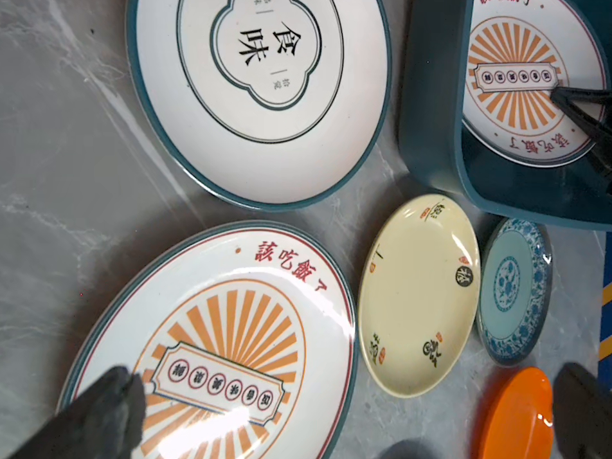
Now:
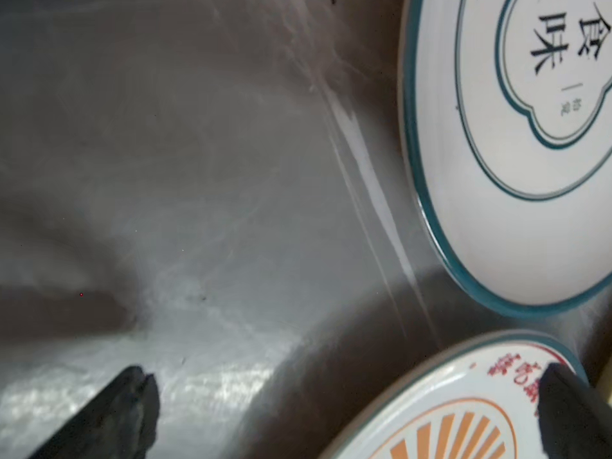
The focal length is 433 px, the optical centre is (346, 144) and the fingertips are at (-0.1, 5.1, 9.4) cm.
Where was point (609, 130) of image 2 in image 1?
[320, 98]
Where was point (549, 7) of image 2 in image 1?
[246, 26]
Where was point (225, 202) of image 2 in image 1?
[35, 147]
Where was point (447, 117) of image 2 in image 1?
[180, 91]
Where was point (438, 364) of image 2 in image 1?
[200, 241]
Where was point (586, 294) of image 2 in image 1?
[315, 198]
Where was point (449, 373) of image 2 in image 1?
[216, 249]
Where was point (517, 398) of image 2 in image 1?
[290, 281]
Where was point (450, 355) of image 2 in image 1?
[210, 236]
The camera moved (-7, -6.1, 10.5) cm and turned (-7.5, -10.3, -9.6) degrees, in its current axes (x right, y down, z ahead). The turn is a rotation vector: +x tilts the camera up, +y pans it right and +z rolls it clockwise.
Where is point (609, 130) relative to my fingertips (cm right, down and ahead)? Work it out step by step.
In image 1: (320, 98)
Lens distortion: small
Corrected for the turn = (320, 98) rotated by (7.5, 10.3, 9.6) degrees = (411, 42)
Disparity in x = 411 - 609 = -198 px
Pixels from centre = 411 - 346 = 65 px
Depth = (focal length · move right - pixels from centre · move ahead) / disparity = (433 · (-7) - 65 · 10.5) / (-198) = (-3031 - 682.5) / (-198) = -3713.5 / (-198) = 18.8 cm
Right of the camera = (x - centre x) · depth / focal length = (609 - 346) · 18.8 / 433 = 11.4 cm
Down from the camera = (y - centre y) · depth / focal length = (130 - 144) · 18.8 / 433 = -0.6 cm
From the fingertips = (right, down, depth) - fingertips = (11.4, -0.6, 18.8) - (-0.1, 5.1, 9.4) = (11.5, -5.7, 9.4) cm
Would the fingertips close on that exact spot? no
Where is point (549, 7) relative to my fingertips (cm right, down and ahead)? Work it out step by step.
In image 1: (246, 26)
Lens distortion: small
Corrected for the turn = (246, 26) rotated by (7.5, 10.3, 9.6) degrees = (349, -43)
Disparity in x = 349 - 549 = -200 px
Pixels from centre = 349 - 346 = 3 px
Depth = (focal length · move right - pixels from centre · move ahead) / disparity = (433 · (-7) - 3 · 10.5) / (-200) = (-3031 - 31.5) / (-200) = -3062.5 / (-200) = 15.3 cm
Right of the camera ≈ 7.2 cm
Down from the camera ≈ -4.5 cm
From the fingertips = (right, down, depth) - fingertips = (7.2, -4.5, 15.3) - (-0.1, 5.1, 9.4) = (7.3, -9.6, 5.9) cm
Would the fingertips close on that exact spot? no
